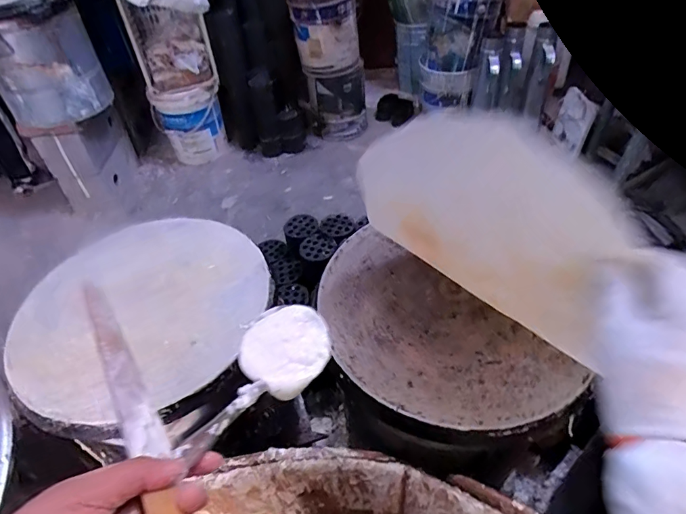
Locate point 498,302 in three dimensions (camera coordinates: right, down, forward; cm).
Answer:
(16.0, 4.7, 45.4)

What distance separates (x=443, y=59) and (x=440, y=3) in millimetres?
265

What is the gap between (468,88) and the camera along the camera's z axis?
2.453 meters

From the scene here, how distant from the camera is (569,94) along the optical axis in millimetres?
2196

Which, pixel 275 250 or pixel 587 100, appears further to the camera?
pixel 587 100

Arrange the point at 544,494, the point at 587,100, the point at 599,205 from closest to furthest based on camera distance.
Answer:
the point at 599,205, the point at 544,494, the point at 587,100

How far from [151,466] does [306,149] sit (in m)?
2.497

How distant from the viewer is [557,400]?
0.511 m

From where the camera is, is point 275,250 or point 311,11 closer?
point 275,250

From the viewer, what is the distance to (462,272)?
491mm

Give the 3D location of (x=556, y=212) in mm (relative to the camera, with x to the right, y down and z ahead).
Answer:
(189, -39, 392)

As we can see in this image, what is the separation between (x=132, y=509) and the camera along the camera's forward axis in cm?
27.0

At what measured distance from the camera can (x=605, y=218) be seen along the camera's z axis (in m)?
0.366

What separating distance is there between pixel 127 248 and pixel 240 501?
0.473 meters

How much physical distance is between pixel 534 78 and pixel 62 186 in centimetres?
245.9

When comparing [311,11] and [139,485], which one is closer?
[139,485]

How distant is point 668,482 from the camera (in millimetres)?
250

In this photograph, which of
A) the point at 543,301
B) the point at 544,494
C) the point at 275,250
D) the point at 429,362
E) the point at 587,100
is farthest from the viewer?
the point at 587,100

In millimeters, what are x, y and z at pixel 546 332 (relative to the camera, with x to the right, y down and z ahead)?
(188, 69, 407)

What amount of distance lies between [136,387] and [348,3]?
2488 mm

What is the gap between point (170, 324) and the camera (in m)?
0.637

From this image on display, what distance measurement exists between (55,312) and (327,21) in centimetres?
215.7

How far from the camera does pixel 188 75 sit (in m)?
2.480
